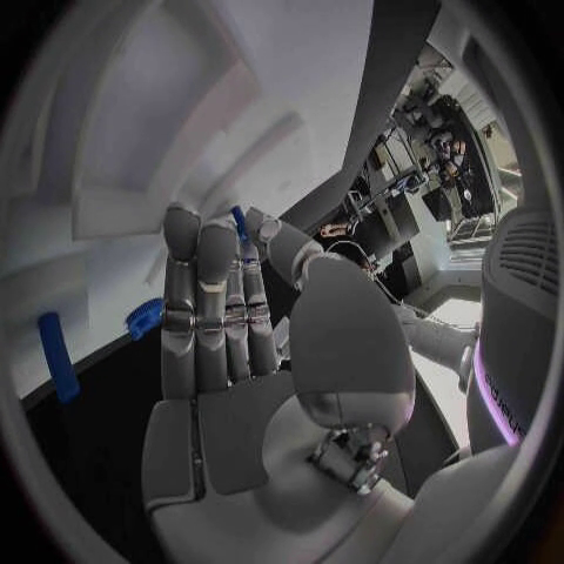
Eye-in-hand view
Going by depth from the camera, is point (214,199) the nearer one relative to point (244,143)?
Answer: No
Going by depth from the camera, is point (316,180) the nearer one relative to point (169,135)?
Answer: No
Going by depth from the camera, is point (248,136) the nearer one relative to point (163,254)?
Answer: Yes
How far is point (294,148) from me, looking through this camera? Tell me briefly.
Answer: That's 10.4 cm.
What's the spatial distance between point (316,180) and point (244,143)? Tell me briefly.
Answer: The distance is about 14.6 cm.
